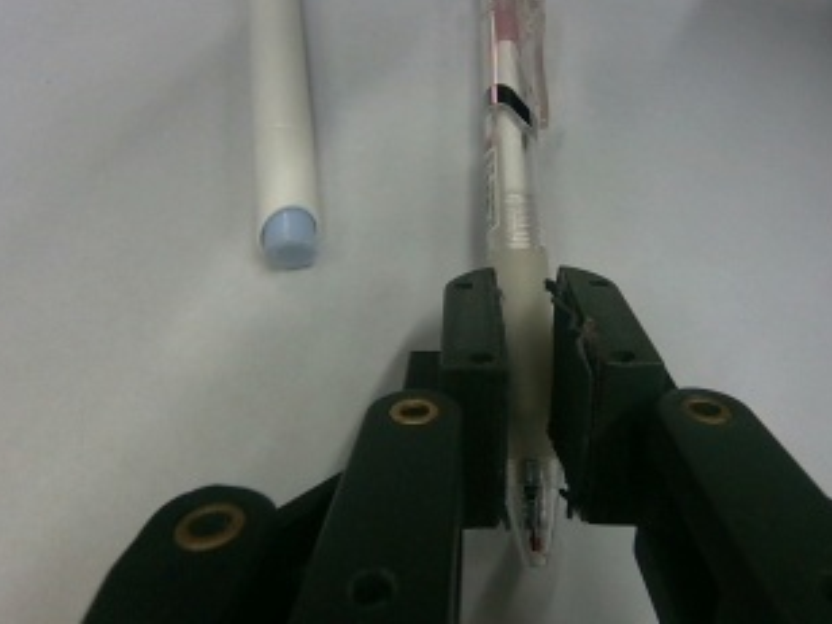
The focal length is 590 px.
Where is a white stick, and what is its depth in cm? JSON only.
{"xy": [276, 114], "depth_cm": 12.6}
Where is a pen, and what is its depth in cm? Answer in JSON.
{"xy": [511, 179], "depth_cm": 10.5}
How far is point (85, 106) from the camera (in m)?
0.14
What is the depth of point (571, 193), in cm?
13.3
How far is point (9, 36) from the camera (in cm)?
15.4
